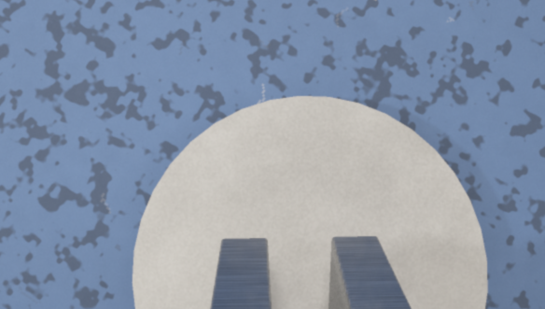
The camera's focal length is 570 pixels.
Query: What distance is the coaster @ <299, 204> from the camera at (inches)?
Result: 5.6 in
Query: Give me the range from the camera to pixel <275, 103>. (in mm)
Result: 145 mm
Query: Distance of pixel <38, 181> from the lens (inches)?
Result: 5.7 in
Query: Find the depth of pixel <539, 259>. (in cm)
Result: 14.8 cm
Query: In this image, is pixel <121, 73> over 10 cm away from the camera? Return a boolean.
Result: true
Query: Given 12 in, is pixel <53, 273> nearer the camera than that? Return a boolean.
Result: true
